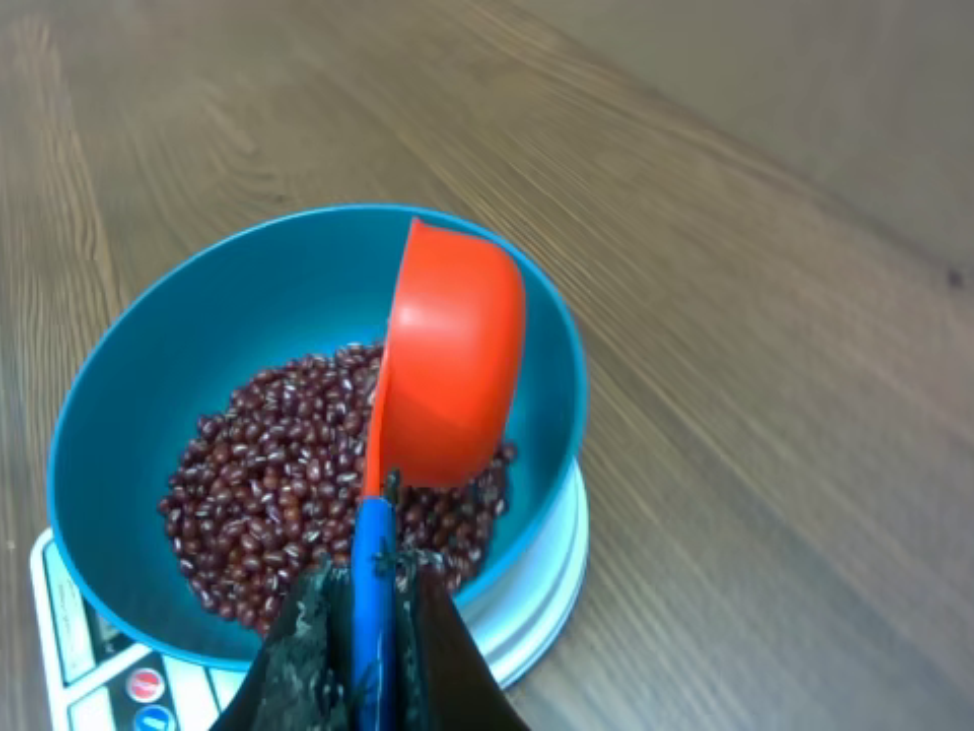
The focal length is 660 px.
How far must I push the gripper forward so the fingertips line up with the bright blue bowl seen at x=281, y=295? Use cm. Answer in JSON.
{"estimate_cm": 18.8}
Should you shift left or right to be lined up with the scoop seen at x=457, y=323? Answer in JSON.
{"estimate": "right"}
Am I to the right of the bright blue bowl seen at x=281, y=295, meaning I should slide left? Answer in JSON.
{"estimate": true}
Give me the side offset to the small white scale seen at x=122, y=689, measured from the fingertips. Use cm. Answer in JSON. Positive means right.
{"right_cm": -9.9}
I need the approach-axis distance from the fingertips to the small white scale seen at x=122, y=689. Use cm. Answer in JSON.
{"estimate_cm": 9.6}
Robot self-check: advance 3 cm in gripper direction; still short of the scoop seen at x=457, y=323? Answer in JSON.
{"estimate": true}
